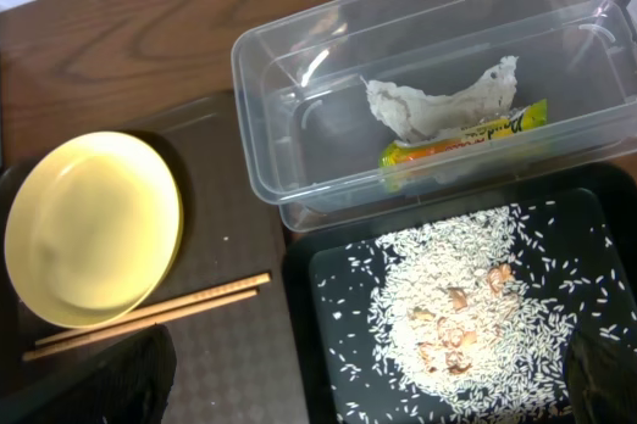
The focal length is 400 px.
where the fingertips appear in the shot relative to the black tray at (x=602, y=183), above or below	Below
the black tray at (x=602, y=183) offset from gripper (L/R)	Right by 186 mm
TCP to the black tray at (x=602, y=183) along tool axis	222 mm
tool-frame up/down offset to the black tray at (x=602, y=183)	Down by 33 mm
